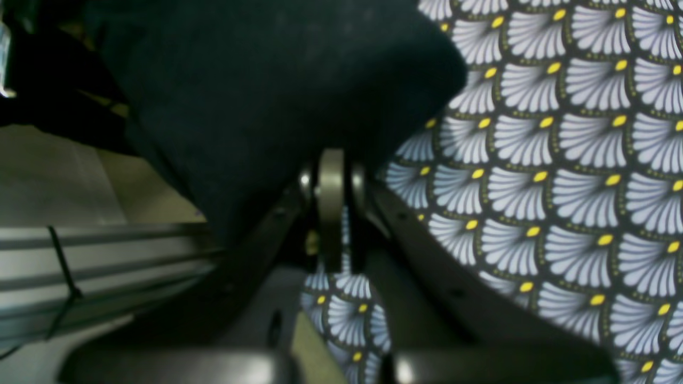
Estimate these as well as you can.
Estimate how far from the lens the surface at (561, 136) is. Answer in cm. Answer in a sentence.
The z-distance from the camera to the surface at (561, 136) is 14.3cm.
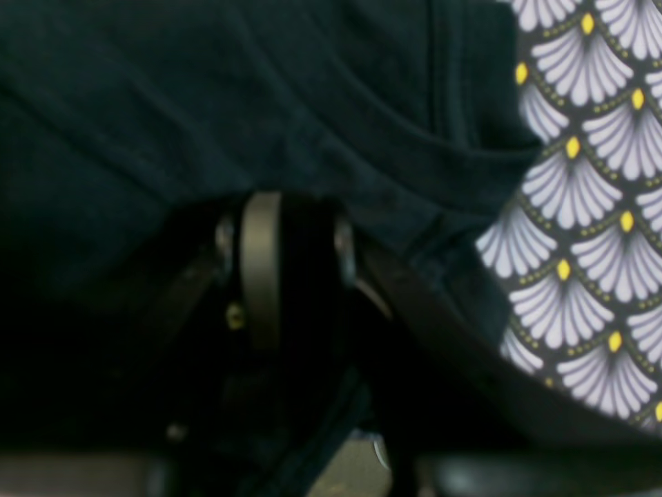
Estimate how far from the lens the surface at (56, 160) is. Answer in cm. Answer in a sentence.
The z-distance from the camera to the surface at (56, 160) is 9.3cm.
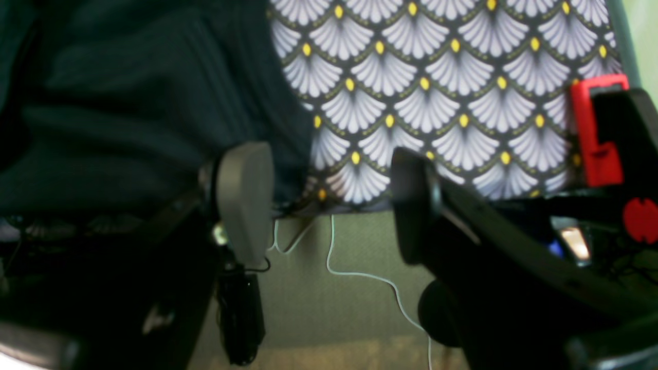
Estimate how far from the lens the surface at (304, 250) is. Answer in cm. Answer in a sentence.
The z-distance from the camera to the surface at (304, 250) is 84.5cm.
